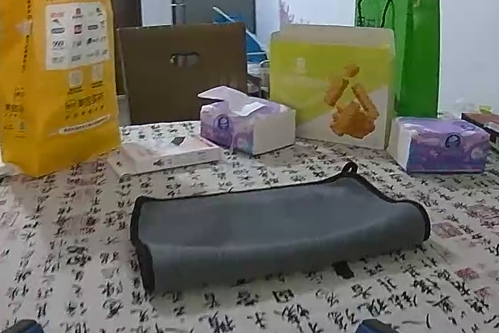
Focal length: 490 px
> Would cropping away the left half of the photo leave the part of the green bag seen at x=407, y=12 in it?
yes
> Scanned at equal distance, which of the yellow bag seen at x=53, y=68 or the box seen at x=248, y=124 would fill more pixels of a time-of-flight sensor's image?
the yellow bag
